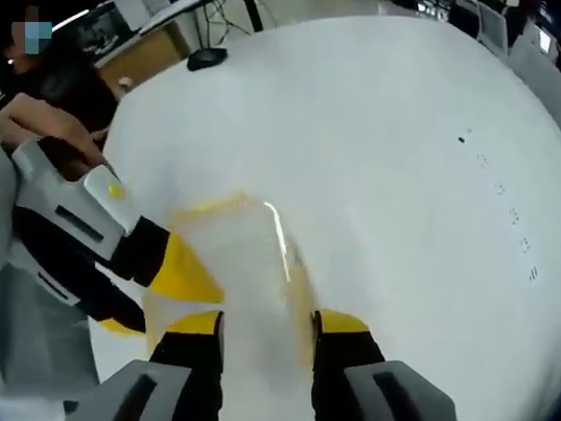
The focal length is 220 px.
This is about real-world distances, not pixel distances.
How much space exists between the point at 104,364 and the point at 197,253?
0.231 m

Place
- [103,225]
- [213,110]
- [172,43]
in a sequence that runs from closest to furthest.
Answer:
[103,225]
[213,110]
[172,43]

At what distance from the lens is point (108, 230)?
0.210ft

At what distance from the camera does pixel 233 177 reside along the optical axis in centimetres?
25.1

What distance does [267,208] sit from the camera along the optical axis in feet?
0.748

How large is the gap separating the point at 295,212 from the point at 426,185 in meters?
0.151

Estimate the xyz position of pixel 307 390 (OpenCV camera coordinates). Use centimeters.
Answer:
(2.8, 16.0, 14.9)

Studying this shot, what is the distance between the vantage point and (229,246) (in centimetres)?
21.8

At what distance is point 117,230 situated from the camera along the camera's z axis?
0.218 feet

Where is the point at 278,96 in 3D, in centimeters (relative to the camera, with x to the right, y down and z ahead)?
(-0.1, -16.9, 30.0)

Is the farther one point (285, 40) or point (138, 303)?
point (285, 40)

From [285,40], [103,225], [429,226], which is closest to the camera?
[103,225]

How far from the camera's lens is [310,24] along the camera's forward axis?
42.4 centimetres

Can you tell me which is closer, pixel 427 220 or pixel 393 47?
pixel 427 220

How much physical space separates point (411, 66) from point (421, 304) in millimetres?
397

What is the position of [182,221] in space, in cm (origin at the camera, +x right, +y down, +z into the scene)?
(-11.4, 1.4, 24.0)

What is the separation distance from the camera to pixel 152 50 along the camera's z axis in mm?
1217

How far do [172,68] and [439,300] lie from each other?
2.261 ft

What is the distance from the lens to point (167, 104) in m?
0.356

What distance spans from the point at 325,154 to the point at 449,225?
16.2cm

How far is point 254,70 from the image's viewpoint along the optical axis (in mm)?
347

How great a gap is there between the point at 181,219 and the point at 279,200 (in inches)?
4.62

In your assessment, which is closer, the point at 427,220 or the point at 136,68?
the point at 427,220
